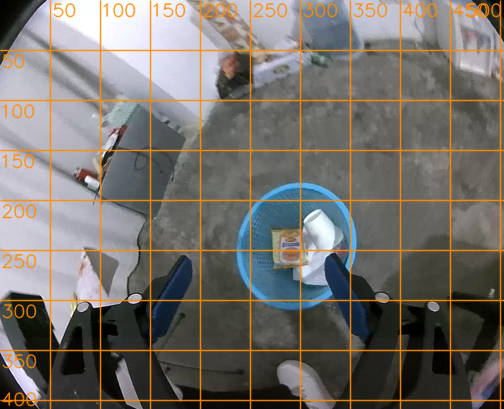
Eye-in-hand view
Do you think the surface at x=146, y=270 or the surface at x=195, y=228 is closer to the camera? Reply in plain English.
the surface at x=195, y=228
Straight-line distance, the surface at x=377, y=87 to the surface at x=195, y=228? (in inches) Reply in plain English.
Roughly 37.5 in in a straight line.
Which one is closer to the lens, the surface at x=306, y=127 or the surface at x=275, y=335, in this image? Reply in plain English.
The surface at x=275, y=335 is closest.
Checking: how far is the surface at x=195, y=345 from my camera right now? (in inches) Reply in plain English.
Depth: 25.9 in.
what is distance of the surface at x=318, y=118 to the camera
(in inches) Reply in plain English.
25.5 in or so.
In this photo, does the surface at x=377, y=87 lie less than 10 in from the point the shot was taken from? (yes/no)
no
